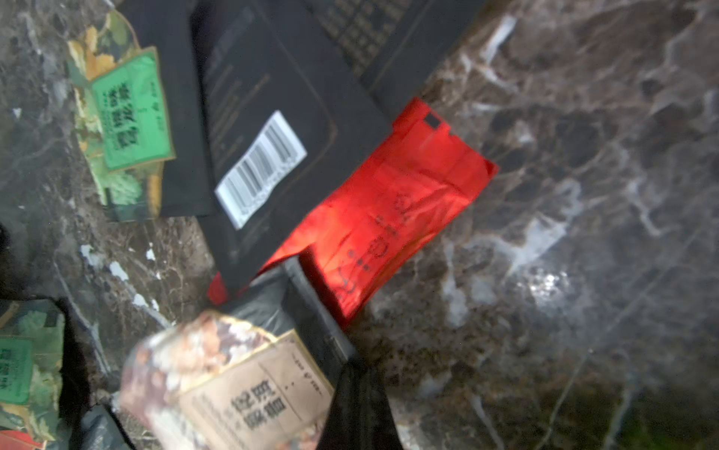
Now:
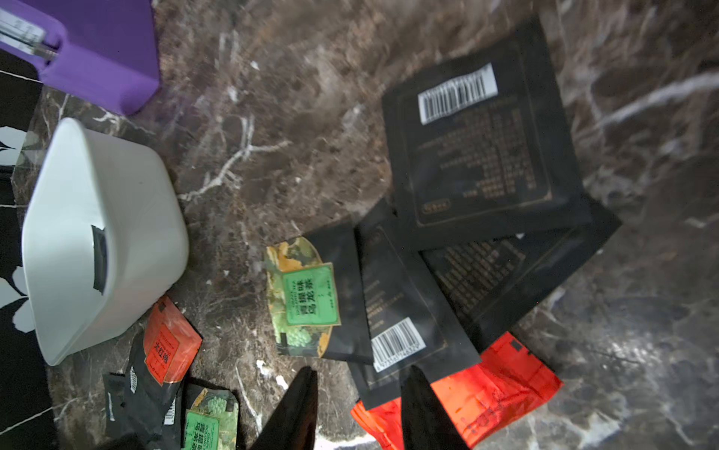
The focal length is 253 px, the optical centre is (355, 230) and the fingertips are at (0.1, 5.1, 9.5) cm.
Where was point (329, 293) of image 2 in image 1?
[155, 105]
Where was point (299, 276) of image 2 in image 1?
[111, 81]
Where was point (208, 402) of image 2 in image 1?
[18, 320]
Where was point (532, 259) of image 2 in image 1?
out of view
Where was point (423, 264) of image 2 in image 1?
[299, 3]
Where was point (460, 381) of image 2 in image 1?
[348, 191]
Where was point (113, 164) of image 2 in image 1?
out of view
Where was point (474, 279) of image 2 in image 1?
[373, 8]
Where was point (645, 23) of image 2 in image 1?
out of view
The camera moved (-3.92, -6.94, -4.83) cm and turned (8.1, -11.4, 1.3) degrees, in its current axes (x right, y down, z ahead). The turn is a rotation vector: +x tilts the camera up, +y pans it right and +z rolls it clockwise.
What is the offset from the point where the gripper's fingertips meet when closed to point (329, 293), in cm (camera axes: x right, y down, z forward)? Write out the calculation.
Same point in image 1: (155, 105)
Lens distortion: small
Corrected for the turn = (155, 105) rotated by (-8.1, 11.4, -1.3) degrees = (232, 162)
Disparity in y = 162 - 293 = -131 px
Pixels from centre = 162 - 230 = -68 px
Depth = (focal length · move down - pixels from centre · move ahead) / disparity = (253 · (-6.94) - (-68) · (-4.83)) / (-131) = (-1755.82 - 328.44) / (-131) = -2084.26 / (-131) = 15.9 cm
Right of the camera ≈ -1.6 cm
Down from the camera ≈ 3.7 cm
From the fingertips = (right, down, depth) - fingertips = (-1.6, 3.7, 15.9) - (0.1, 5.1, 9.5) = (-1.7, -1.4, 6.4) cm
Between the fingers? no
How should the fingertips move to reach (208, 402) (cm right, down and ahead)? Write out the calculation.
Same point in image 1: (18, 320)
Lens distortion: small
Corrected for the turn = (18, 320) rotated by (-8.1, 11.4, -1.3) degrees = (118, 345)
Disparity in x = 118 - 208 = -90 px
Pixels from centre = 118 - 355 = -237 px
Depth = (focal length · move right - pixels from centre · move ahead) / disparity = (253 · (-3.92) - (-237) · (-4.83)) / (-90) = (-991.76 - 1144.71) / (-90) = -2136.47 / (-90) = 23.7 cm
Right of the camera ≈ -13.9 cm
Down from the camera ≈ 15.1 cm
From the fingertips = (right, down, depth) - fingertips = (-13.9, 15.1, 23.7) - (0.1, 5.1, 9.5) = (-14.0, 10.0, 14.2) cm
Between the fingers? no
